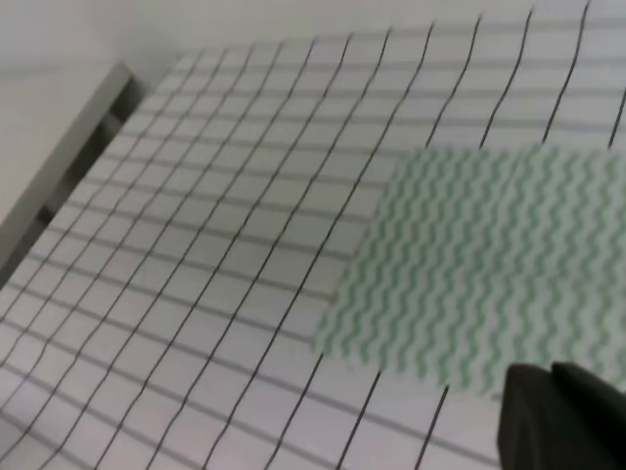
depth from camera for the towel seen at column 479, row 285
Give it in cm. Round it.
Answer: Its depth is about 40 centimeters.
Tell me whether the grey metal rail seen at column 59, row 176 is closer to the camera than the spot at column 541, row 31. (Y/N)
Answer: N
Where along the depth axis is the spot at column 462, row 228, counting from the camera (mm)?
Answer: I'd say 433 millimeters.
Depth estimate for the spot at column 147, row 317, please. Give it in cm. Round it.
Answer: The spot at column 147, row 317 sits about 52 centimeters away.
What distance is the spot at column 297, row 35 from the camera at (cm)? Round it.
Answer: Somewhere near 70 centimeters.
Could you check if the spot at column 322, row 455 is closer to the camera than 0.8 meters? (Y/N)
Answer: Y
